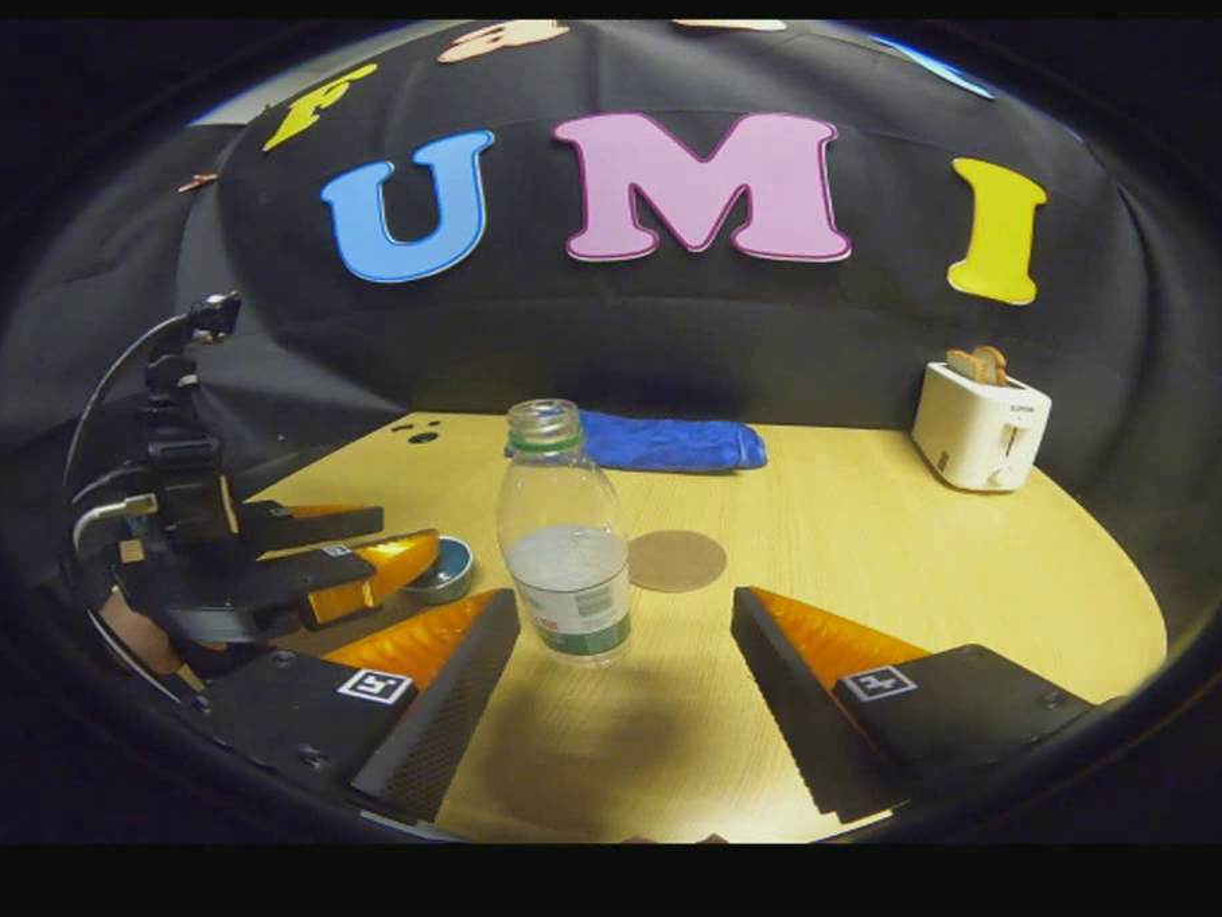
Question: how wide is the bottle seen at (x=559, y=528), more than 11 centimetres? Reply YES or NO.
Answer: NO.

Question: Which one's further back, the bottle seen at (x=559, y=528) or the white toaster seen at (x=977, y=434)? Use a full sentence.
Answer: Out of the bottle seen at (x=559, y=528) and the white toaster seen at (x=977, y=434), the one further from the camera is the white toaster.

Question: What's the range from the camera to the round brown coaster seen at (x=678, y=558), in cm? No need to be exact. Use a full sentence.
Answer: The z-distance from the camera to the round brown coaster seen at (x=678, y=558) is 43 centimetres.

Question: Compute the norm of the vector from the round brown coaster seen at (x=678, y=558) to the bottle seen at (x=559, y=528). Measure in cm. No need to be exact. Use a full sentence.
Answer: Going straight from the round brown coaster seen at (x=678, y=558) to the bottle seen at (x=559, y=528) covers 25 centimetres.

